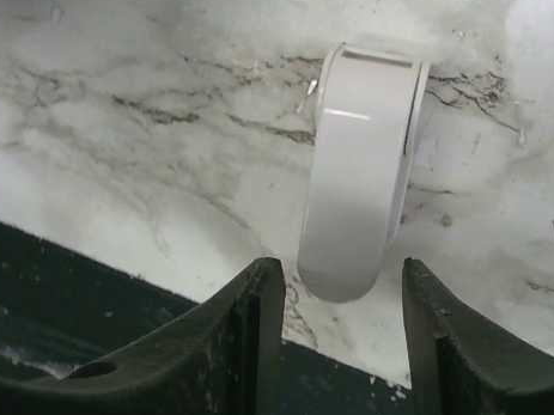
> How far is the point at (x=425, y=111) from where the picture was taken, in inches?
5.9 in
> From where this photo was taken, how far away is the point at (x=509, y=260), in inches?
6.3 in
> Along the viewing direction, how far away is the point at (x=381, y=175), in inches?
5.0 in
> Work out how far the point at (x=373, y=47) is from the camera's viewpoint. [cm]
14.9 cm
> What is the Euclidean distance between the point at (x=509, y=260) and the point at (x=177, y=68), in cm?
12.3 cm
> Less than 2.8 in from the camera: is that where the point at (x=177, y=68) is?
No
